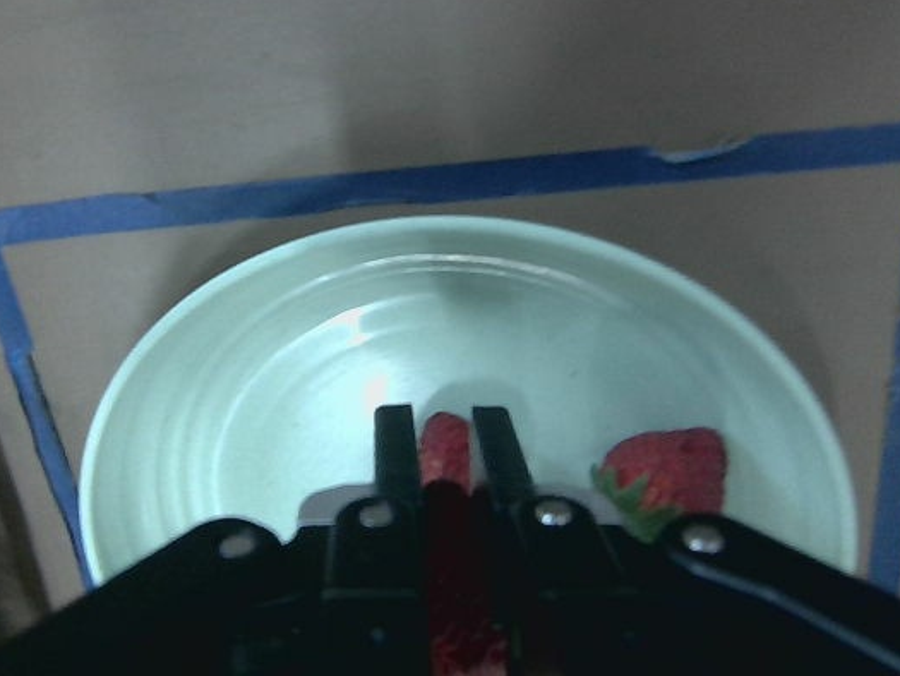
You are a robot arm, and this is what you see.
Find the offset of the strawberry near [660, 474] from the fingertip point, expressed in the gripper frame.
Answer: 5.3 centimetres right; 1.8 centimetres down; 3.0 centimetres forward
